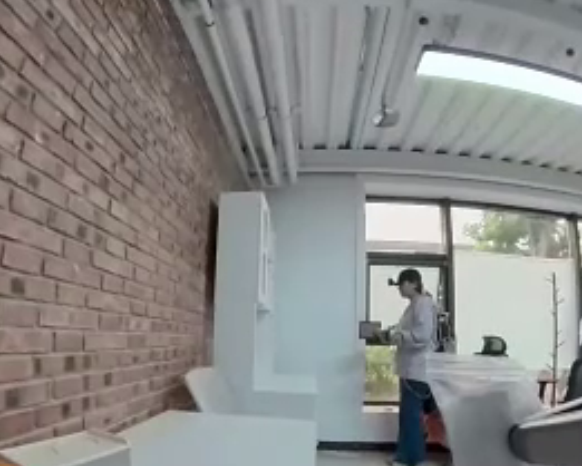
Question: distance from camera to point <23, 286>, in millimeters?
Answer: The depth is 595 mm.

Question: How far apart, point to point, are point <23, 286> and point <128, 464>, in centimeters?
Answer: Around 45.1 cm.

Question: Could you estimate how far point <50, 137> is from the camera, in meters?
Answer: Close to 0.722 m.

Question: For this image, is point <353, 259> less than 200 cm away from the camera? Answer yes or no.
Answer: no

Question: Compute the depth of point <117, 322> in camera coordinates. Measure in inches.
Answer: That's 37.7 in.

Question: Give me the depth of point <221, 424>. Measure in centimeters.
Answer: 102.1 cm.

